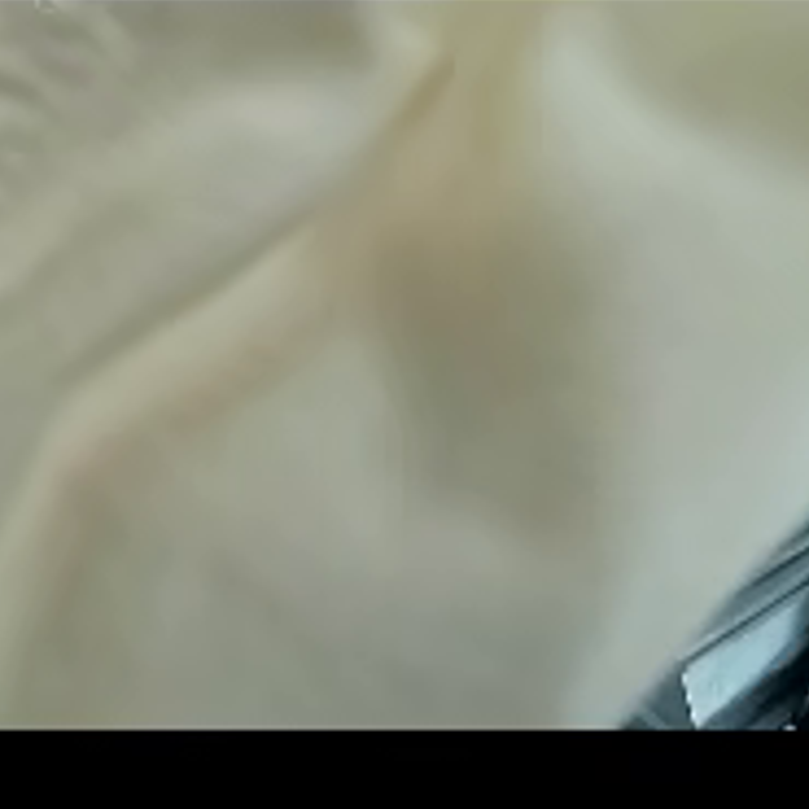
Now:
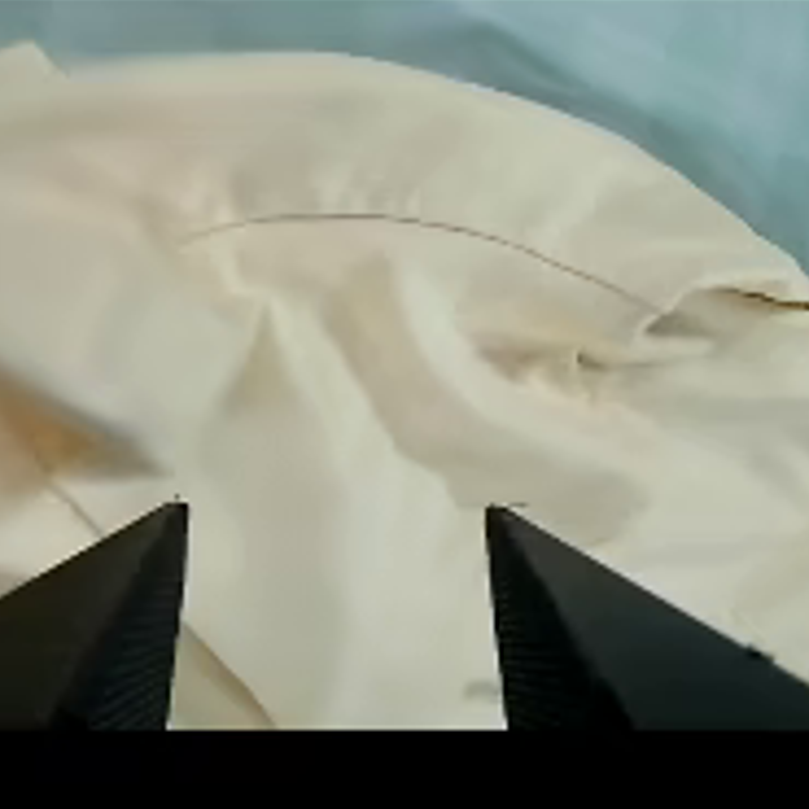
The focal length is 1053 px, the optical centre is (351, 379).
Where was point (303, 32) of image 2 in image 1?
out of view
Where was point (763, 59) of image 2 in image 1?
out of view
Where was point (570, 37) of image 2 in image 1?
out of view
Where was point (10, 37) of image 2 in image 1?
out of view
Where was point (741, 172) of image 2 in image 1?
out of view
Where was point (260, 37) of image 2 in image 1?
out of view
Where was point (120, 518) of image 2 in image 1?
out of view
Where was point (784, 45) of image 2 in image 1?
out of view
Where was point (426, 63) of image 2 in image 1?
out of view
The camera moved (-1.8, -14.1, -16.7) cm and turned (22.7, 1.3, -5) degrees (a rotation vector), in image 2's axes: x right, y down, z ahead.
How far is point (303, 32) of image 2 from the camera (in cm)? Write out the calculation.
Match in image 1: out of view, so can't triangulate
Estimated depth ~ 24.7 cm
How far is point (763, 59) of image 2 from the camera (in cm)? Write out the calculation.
Match in image 1: out of view, so can't triangulate
Estimated depth ~ 35.3 cm
